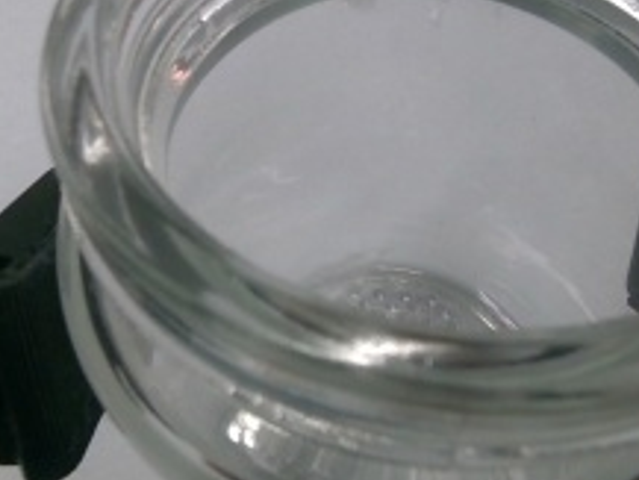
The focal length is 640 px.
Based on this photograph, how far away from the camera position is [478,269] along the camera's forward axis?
151 mm

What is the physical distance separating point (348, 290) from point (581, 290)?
0.178 ft

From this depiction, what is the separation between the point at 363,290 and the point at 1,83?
0.421 ft

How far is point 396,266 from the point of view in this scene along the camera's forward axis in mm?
153

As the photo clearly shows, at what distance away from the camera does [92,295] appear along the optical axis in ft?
0.267

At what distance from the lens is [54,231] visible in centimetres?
8.2

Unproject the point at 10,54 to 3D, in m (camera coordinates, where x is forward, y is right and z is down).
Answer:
(0.201, -0.094, -0.057)

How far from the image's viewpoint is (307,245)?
0.515ft

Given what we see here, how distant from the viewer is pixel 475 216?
0.160 meters

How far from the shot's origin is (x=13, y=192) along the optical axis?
0.568 feet

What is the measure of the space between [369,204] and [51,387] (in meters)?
0.098

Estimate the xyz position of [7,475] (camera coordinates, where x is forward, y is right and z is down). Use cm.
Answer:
(13.1, -6.2, 4.7)

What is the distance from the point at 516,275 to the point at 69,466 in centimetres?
10.5

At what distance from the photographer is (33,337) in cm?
7.7

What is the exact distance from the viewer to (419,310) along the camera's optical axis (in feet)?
0.467

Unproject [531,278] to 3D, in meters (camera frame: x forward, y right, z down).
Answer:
(0.149, 0.050, 0.009)
